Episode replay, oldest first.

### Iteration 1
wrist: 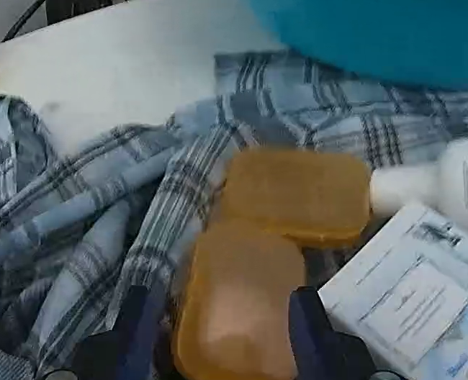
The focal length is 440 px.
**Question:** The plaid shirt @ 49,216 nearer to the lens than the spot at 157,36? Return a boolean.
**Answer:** true

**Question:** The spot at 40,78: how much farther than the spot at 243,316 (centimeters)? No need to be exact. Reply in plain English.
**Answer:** The difference in camera distance, the spot at 40,78 minus the spot at 243,316, is 19 centimeters.

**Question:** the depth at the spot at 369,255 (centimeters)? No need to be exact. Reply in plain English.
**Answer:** Along the camera's viewing axis, the spot at 369,255 is 15 centimeters out.

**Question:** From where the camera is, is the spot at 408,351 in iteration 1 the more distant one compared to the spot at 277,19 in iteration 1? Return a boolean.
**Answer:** false


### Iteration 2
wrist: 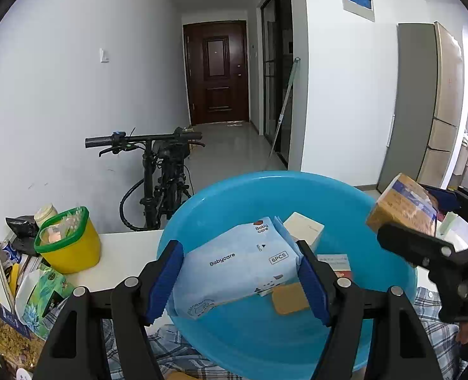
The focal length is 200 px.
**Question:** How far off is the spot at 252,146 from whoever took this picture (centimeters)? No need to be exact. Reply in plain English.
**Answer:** The camera sees the spot at 252,146 at a depth of 281 centimeters.

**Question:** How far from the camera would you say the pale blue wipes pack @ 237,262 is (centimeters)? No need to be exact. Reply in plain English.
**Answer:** The pale blue wipes pack @ 237,262 appears at a camera distance of 10 centimeters.

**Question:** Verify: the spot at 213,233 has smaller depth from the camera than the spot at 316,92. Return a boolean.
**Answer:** true

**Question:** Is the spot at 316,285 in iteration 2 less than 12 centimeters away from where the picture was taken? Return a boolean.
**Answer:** true

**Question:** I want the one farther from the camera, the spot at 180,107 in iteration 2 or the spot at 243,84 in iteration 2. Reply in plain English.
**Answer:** Between the spot at 180,107 in iteration 2 and the spot at 243,84 in iteration 2, the one lying at greater depth is the spot at 243,84 in iteration 2.

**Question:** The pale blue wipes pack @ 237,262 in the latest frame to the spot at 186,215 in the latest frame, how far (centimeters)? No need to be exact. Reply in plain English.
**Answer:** distance from the pale blue wipes pack @ 237,262 in the latest frame to the spot at 186,215 in the latest frame is roughly 19 centimeters

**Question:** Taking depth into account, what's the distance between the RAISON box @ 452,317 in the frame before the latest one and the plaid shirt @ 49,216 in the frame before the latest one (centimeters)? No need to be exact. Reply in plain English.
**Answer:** In the real scene, the RAISON box @ 452,317 in the frame before the latest one and the plaid shirt @ 49,216 in the frame before the latest one are separated by 15 centimeters, point to point.

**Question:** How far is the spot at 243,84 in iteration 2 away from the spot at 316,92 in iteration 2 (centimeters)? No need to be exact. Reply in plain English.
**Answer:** The distance separating the spot at 243,84 in iteration 2 and the spot at 316,92 in iteration 2 is roughly 272 centimeters.

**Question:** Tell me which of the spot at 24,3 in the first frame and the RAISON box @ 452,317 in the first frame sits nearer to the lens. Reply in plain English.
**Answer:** The spot at 24,3 in the first frame and the RAISON box @ 452,317 in the first frame differ in depth, and the closer of them is the RAISON box @ 452,317 in the first frame.

